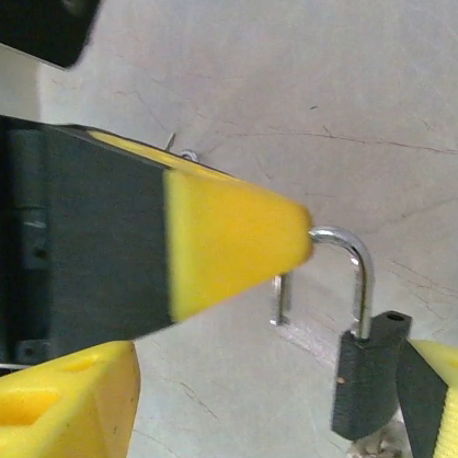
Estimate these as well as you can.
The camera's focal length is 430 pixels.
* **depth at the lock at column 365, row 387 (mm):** 119
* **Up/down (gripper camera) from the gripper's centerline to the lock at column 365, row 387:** down
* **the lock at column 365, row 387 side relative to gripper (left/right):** right
